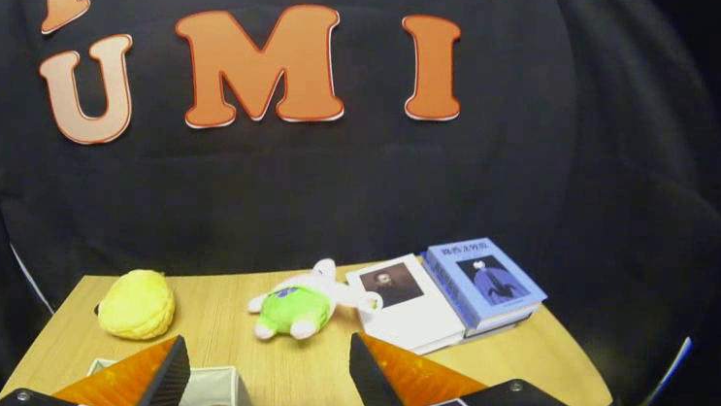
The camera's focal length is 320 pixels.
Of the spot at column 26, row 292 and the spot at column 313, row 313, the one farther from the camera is the spot at column 26, row 292.
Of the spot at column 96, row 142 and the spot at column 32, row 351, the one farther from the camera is the spot at column 96, row 142.
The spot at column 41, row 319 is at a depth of 60.0 cm.
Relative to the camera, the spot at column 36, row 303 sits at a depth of 59.7 cm.
